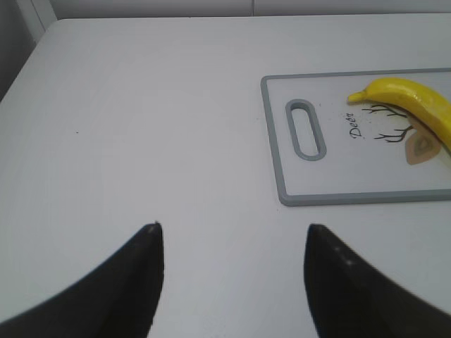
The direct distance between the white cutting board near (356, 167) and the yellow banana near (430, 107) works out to 12 cm.
